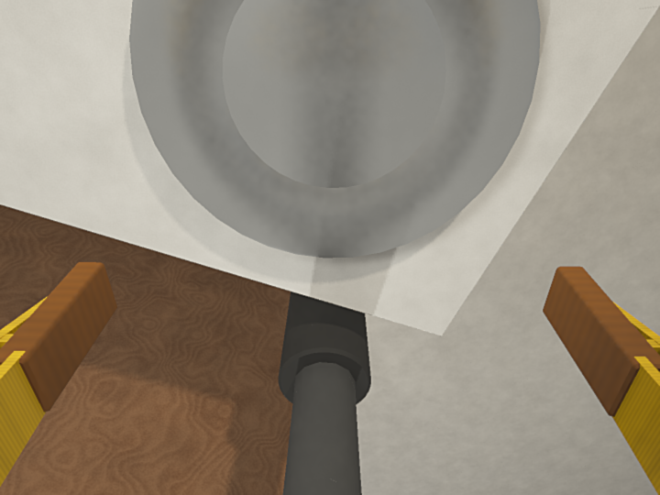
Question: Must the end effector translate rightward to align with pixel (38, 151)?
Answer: No

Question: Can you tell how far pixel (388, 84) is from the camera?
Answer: The camera is 0.296 m from pixel (388, 84).

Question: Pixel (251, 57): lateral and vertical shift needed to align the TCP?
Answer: 0.053 m left and 0.015 m up, then it's aligned.

